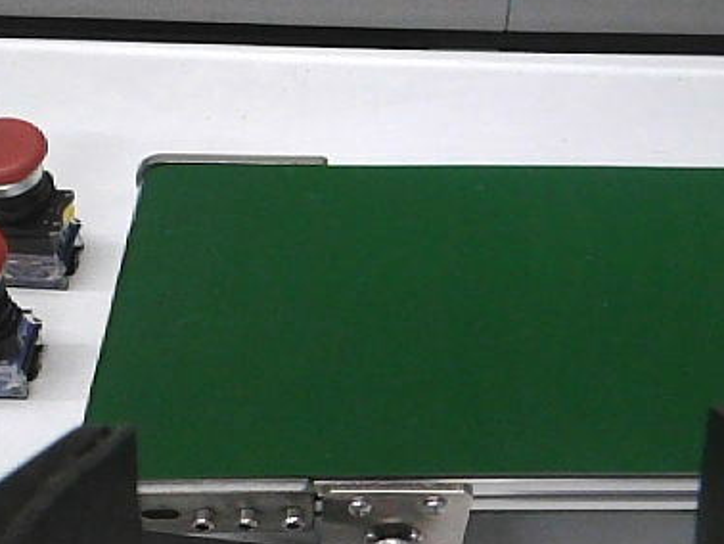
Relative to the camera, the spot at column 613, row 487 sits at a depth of 31 cm.
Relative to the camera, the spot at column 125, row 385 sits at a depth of 33 cm.
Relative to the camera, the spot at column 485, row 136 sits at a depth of 52 cm.
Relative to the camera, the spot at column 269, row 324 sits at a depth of 35 cm.
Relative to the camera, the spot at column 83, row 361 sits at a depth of 42 cm.
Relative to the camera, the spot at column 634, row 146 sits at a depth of 52 cm.
